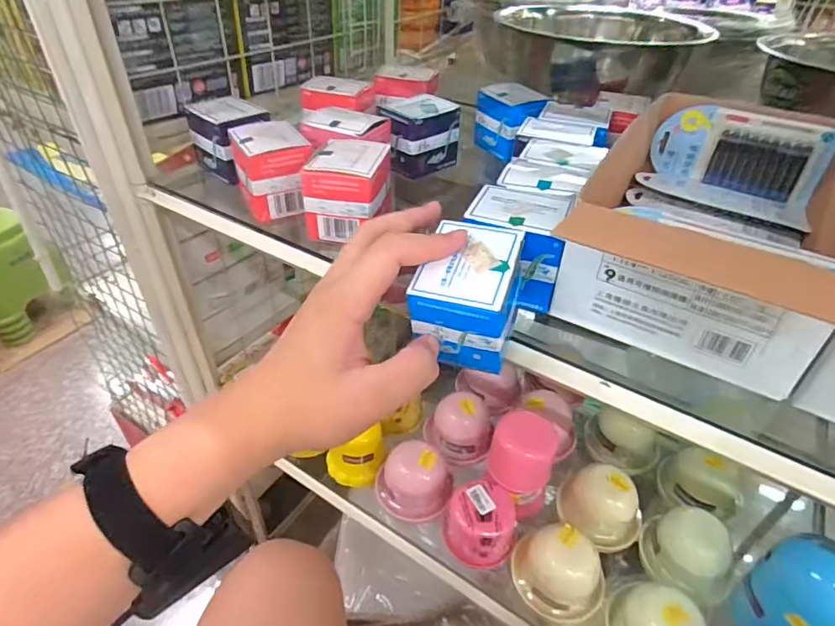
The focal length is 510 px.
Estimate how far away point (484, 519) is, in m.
0.518
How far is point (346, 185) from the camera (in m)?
0.373
